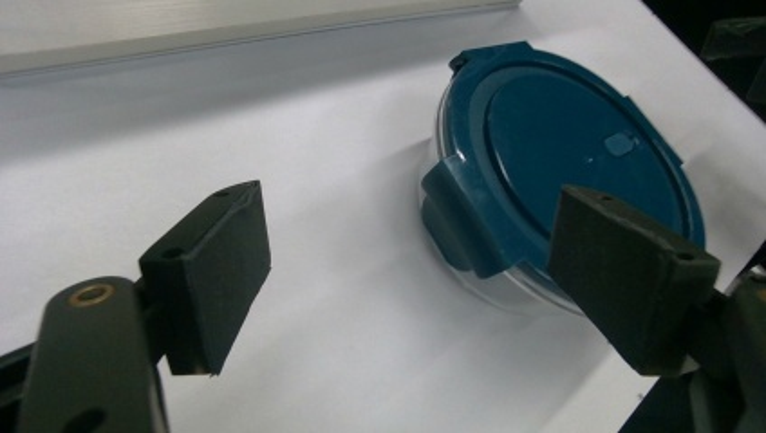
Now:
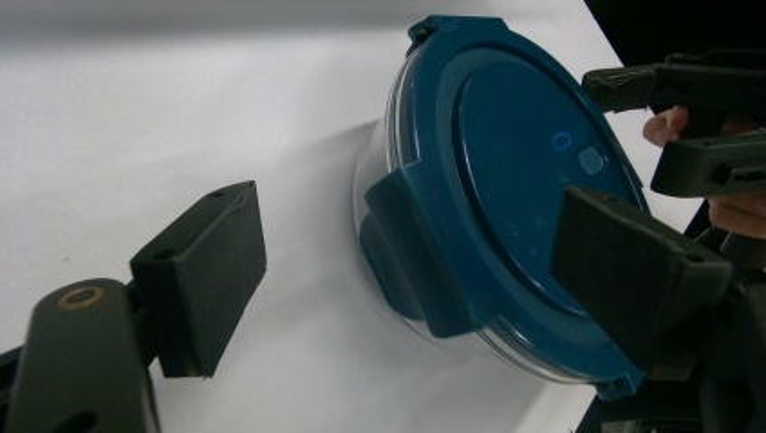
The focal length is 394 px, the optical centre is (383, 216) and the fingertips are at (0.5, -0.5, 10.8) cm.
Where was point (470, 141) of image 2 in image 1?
[499, 140]
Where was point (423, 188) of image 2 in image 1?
[461, 173]
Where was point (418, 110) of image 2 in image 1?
[455, 120]
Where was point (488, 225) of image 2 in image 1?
[516, 197]
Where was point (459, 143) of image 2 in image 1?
[490, 143]
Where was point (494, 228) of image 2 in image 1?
[521, 199]
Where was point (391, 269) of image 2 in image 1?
[445, 234]
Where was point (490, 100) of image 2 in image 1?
[516, 105]
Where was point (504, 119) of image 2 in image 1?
[530, 119]
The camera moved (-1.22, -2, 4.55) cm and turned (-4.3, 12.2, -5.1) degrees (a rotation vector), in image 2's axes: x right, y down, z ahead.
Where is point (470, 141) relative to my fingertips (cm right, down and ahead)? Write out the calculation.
Same point in image 1: (499, 140)
Lens distortion: small
With the camera's turn undone = (499, 140) rotated by (4.3, -12.2, 5.1) degrees = (421, 119)
Parallax in x = 421 - 470 = -49 px
Pixels from centre = 421 - 383 = 38 px
Depth = (focal length * move right - pixels from centre * move ahead) / parallax = (394 * (-1.22) - 38 * 4.55) / (-49) = (-480.68 - 172.9) / (-49) = -653.58 / (-49) = 13.3 cm
Right of the camera = (x - centre x) * depth / focal length = (470 - 383) * 13.3 / 394 = 2.9 cm
Down from the camera = (y - centre y) * depth / focal length = (141 - 216) * 13.3 / 394 = -2.5 cm
Offset = (right, down, depth) - fingertips = (2.9, -2.5, 13.3) - (0.5, -0.5, 10.8) = (2.4, -2.0, 2.5) cm
Between the fingers? no
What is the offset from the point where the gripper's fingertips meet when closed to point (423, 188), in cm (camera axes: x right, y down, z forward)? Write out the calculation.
Same point in image 1: (461, 173)
Lens distortion: small
With the camera's turn undone = (461, 173) rotated by (4.3, -12.2, 5.1) degrees = (381, 147)
Parallax in x = 381 - 423 = -42 px
Pixels from centre = 381 - 383 = -2 px
Depth = (focal length * move right - pixels from centre * move ahead) / parallax = (394 * (-1.22) - (-2) * 4.55) / (-42) = (-480.68 - (-9.1)) / (-42) = -471.58 / (-42) = 11.2 cm
Right of the camera = (x - centre x) * depth / focal length = (423 - 383) * 11.2 / 394 = 1.1 cm
Down from the camera = (y - centre y) * depth / focal length = (188 - 216) * 11.2 / 394 = -0.8 cm
Offset = (right, down, depth) - fingertips = (1.1, -0.8, 11.2) - (0.5, -0.5, 10.8) = (0.6, -0.3, 0.4) cm
Between the fingers? maybe
